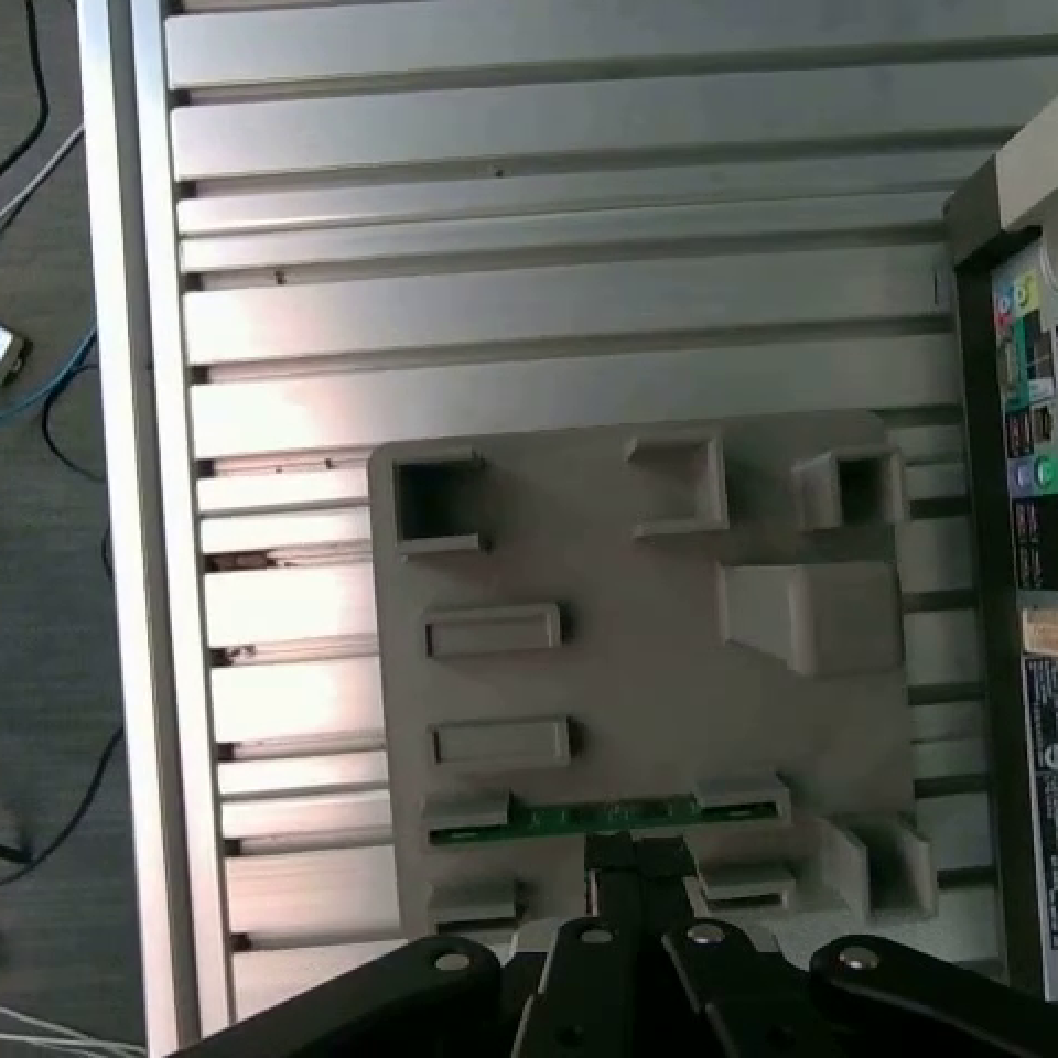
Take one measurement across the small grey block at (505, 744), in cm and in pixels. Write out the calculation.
True span: about 5.5 cm
Edge pixels: (433, 749), (569, 741)
Span in pixels = sqrt((569 - 433)^2 + (749 - 741)^2) = 136 px
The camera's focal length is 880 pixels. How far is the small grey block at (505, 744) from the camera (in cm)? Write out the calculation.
Depth = focal length * true span / span in pixels = 880 * 5.5 / 136 = 35.6 cm
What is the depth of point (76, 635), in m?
1.173
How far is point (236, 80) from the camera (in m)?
0.369
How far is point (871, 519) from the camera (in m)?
0.347
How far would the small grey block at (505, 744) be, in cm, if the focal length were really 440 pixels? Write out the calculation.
Depth = focal length * true span / span in pixels = 440 * 5.5 / 136 = 17.8 cm
